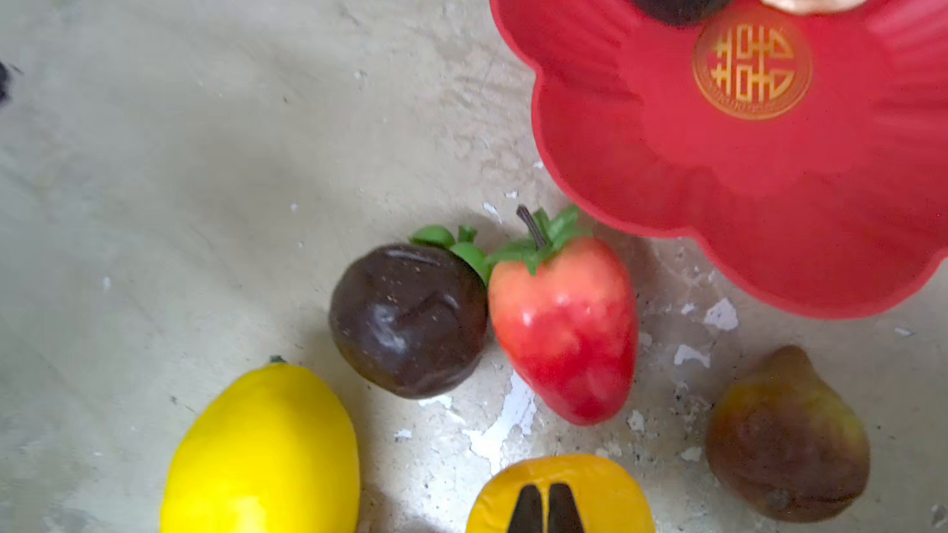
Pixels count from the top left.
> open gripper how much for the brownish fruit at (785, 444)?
5 centimeters.
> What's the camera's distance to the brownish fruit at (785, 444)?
15 centimeters.
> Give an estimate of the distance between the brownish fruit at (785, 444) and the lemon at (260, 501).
18 centimeters.
